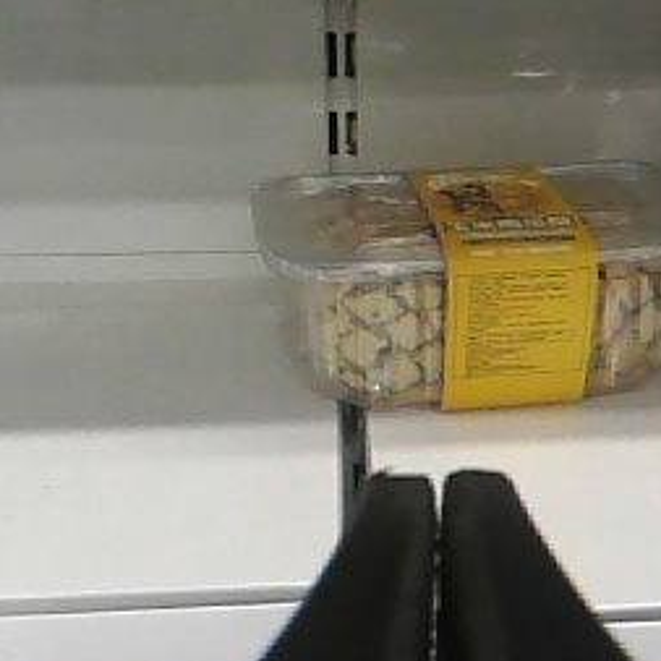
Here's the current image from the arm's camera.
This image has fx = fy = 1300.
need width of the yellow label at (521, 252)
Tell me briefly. It measures about 7.2 centimeters.
